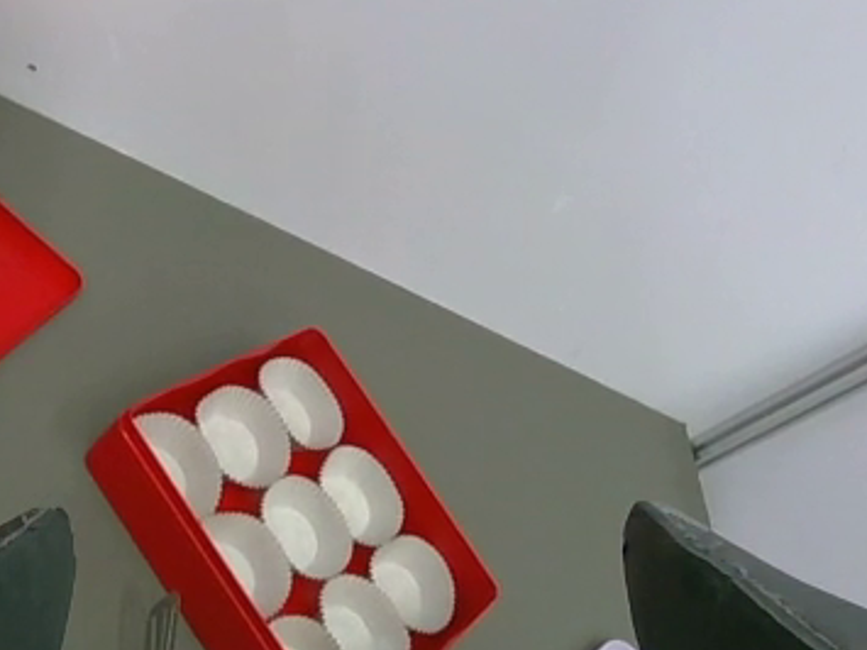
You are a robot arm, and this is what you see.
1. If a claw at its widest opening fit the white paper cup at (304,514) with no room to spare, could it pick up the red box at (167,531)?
No.
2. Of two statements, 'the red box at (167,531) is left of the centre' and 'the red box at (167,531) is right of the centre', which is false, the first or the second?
The second.
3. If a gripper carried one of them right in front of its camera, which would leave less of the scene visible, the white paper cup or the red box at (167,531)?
The red box.
